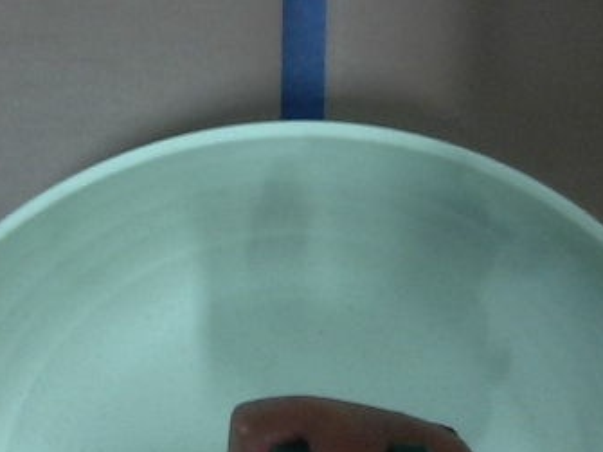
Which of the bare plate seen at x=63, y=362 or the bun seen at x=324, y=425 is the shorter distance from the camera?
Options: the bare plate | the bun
the bun
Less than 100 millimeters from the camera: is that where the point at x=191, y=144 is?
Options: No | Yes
No
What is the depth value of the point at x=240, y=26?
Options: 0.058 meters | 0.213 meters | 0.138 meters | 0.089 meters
0.213 meters
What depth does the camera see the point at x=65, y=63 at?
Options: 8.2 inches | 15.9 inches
8.2 inches
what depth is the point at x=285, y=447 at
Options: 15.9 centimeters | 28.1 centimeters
15.9 centimeters
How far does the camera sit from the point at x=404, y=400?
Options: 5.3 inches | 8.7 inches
8.7 inches
